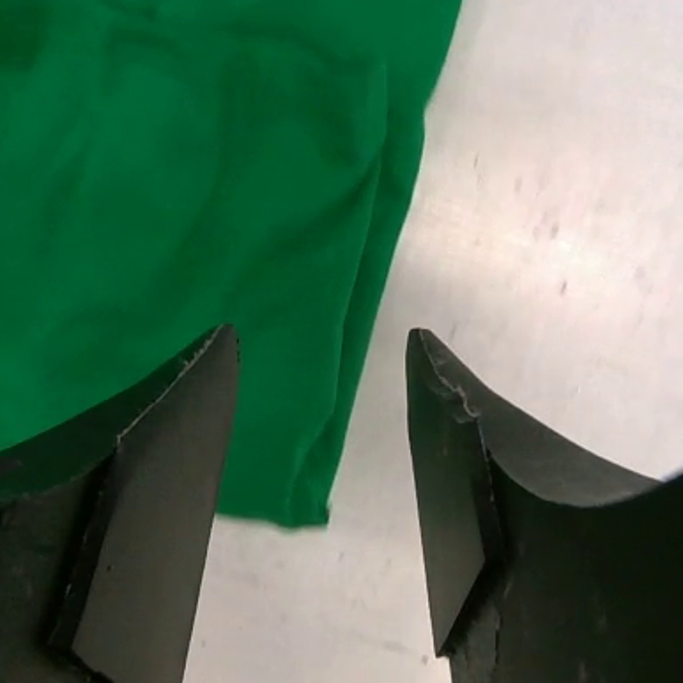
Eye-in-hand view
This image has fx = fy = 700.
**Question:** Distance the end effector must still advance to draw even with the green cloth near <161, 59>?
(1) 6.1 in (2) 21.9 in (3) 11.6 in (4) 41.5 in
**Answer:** (1)

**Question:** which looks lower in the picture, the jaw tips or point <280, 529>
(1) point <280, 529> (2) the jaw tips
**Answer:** (1)

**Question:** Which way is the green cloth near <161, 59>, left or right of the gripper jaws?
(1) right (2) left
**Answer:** (2)

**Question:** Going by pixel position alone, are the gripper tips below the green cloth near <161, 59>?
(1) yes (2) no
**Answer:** (1)

